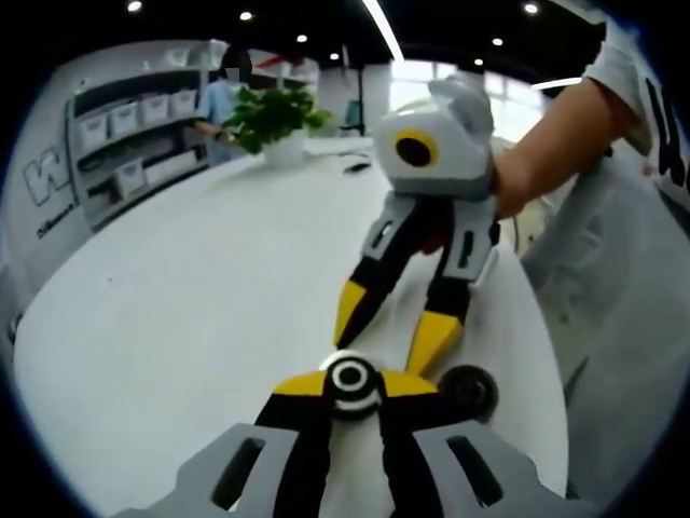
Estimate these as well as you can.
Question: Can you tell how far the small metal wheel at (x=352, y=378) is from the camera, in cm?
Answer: I'd estimate 12.0 centimeters.

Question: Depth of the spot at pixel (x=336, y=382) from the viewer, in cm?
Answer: Maybe 11.7 centimeters.

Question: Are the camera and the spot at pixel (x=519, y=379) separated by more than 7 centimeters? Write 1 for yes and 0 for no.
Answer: 1

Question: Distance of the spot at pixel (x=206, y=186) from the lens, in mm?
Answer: That's 632 millimeters.

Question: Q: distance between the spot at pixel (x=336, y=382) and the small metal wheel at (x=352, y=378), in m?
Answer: I get 0.009 meters.

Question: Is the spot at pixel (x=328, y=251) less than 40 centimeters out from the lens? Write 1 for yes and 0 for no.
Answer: 1

